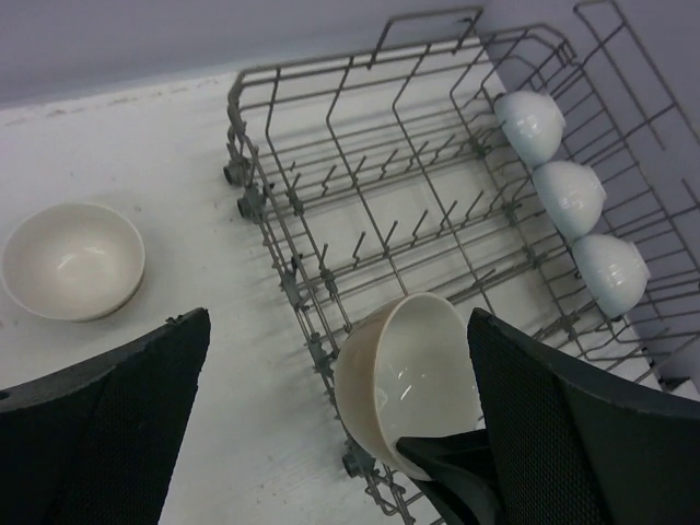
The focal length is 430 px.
Which is more close to camera, the spot at pixel [56, 287] or the spot at pixel [105, 468]? Format: JSON -> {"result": "spot at pixel [105, 468]"}
By what amount is the spot at pixel [326, 83] deeper than the spot at pixel [441, 509]? Measure in cm. Format: JSON -> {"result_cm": 37.5}
Which sits further from the lens, the spot at pixel [684, 70] or the spot at pixel [71, 342]? Format: JSON -> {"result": "spot at pixel [684, 70]"}
Estimate depth: the spot at pixel [144, 116]. Measure in cm. Format: JSON -> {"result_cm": 53.4}
what's the real distance the spot at pixel [56, 287] to the spot at pixel [71, 342]
Measure in cm. Format: JSON -> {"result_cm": 6.7}
